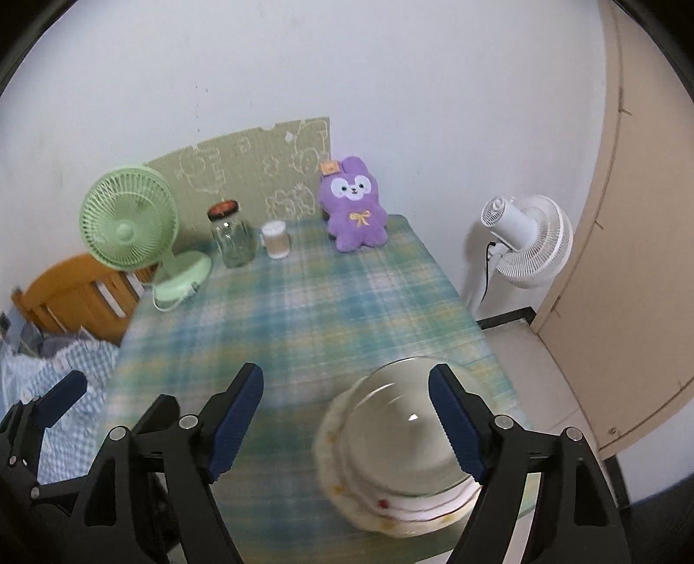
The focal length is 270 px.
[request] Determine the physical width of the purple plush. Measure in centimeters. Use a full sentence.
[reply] The span of the purple plush from edge to edge is 12.1 centimeters.
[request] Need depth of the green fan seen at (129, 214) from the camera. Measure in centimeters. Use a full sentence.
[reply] The depth of the green fan seen at (129, 214) is 33.7 centimeters.
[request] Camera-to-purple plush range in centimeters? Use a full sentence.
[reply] The z-distance from the camera to the purple plush is 55.8 centimeters.
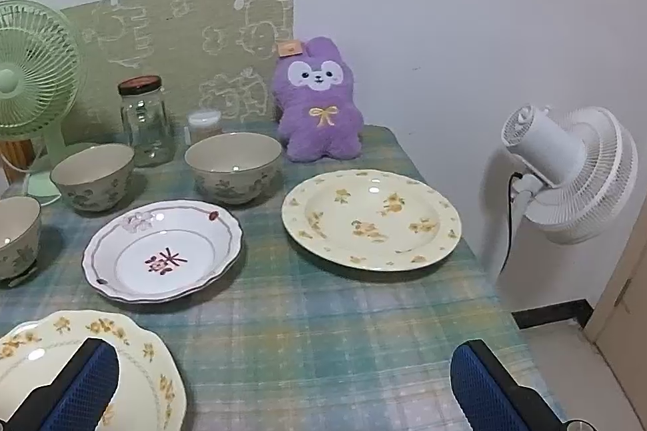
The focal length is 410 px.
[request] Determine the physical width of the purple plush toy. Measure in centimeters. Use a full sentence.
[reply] The span of the purple plush toy from edge to edge is 12.0 centimeters.
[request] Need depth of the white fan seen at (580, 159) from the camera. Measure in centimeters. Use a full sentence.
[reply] The depth of the white fan seen at (580, 159) is 61.9 centimeters.
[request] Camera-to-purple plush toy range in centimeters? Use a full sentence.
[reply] The z-distance from the camera to the purple plush toy is 63.0 centimeters.
